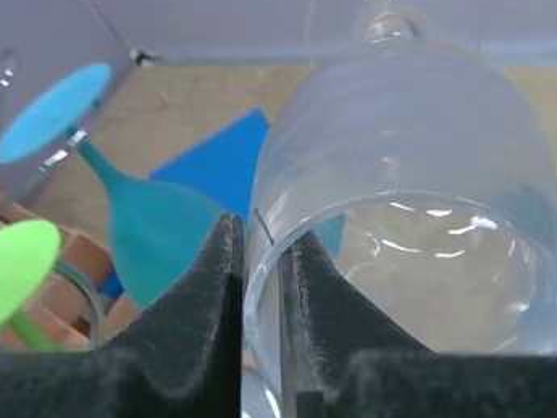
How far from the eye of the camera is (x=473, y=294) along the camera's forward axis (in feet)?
0.457

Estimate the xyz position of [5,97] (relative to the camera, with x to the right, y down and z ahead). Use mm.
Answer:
(-372, -152, 941)

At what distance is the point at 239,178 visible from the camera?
780 mm

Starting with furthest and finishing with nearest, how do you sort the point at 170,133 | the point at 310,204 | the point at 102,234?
the point at 170,133 > the point at 102,234 > the point at 310,204

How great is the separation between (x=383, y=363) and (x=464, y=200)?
84mm

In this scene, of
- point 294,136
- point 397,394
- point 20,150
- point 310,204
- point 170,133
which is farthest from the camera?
point 170,133

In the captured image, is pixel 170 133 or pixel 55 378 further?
pixel 170 133

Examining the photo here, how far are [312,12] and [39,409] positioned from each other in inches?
31.35

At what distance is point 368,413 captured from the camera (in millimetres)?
34

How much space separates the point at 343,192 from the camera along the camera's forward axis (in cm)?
11.6

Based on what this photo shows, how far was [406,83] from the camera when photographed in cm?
14.2

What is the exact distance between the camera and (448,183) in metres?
0.117

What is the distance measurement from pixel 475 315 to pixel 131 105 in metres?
0.901

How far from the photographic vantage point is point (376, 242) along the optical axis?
0.456ft

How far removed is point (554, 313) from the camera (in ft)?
0.433

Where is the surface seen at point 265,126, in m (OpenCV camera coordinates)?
(-0.016, -0.097, 0.817)

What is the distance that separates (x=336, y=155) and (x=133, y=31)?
3.152 ft

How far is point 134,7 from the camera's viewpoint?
973mm

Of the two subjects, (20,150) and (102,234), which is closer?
(20,150)

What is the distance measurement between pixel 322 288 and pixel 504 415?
6.8cm

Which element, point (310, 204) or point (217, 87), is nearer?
point (310, 204)

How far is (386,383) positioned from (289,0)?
82.3cm

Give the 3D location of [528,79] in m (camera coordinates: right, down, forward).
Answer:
(0.246, -0.128, 0.683)
